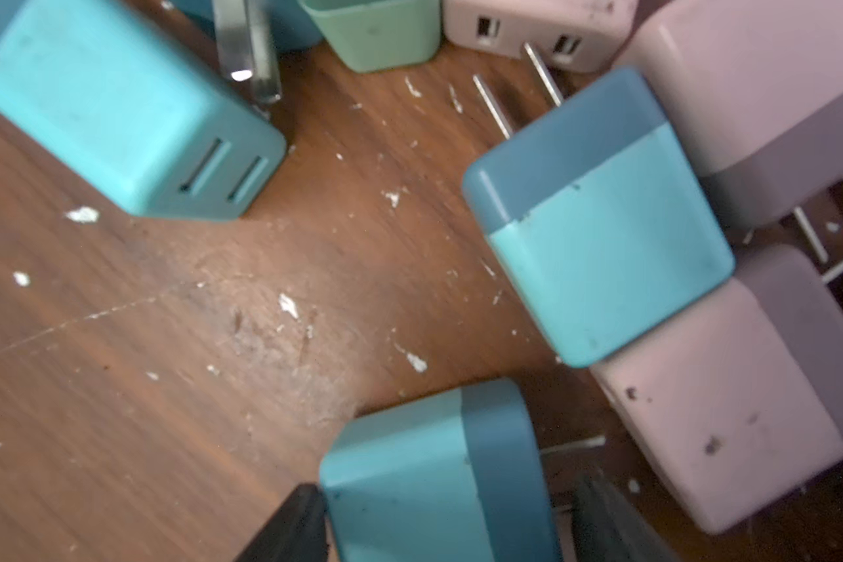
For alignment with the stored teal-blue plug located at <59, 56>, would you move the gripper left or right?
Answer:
Left.
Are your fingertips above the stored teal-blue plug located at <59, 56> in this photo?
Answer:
No.
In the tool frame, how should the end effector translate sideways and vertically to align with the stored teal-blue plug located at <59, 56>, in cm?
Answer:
7.0 cm to the left; 8.3 cm up.
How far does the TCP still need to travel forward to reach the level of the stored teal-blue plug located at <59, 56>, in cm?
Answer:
2.4 cm.
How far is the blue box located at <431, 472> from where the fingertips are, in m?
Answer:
0.011 m.
